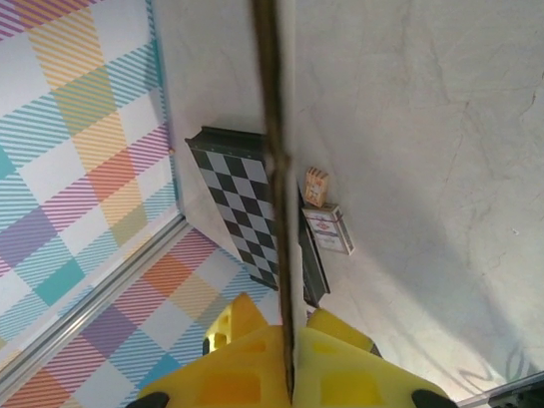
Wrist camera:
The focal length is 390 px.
What's the spatial distance between the surface at <124, 234> and the board located at <237, 200> in meters? Format: JSON Answer: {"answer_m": 0.344}
Compute the depth of the board located at <237, 200> in camera coordinates. Answer in meters. Format: JSON Answer: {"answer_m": 0.670}
Give me the depth of the surface at <198, 233>. Answer in meters. Format: JSON Answer: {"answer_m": 1.039}
